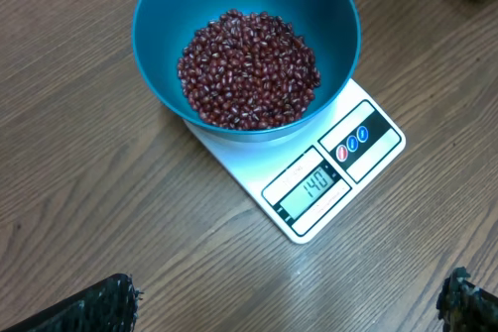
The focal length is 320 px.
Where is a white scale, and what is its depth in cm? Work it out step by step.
Position in the image: (304, 172)
Endpoints: (243, 186), (356, 83)
Apparent span = sqrt((356 - 243)**2 + (186 - 83)**2) = 153 px
Real span ~ 15.1 cm
Depth = focal length * real span / apparent span = 320 * 15.1 / 153 = 31.6 cm
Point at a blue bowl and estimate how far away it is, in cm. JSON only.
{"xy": [167, 20], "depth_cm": 26.3}
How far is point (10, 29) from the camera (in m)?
0.334
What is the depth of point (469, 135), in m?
0.340
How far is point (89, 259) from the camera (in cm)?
28.4
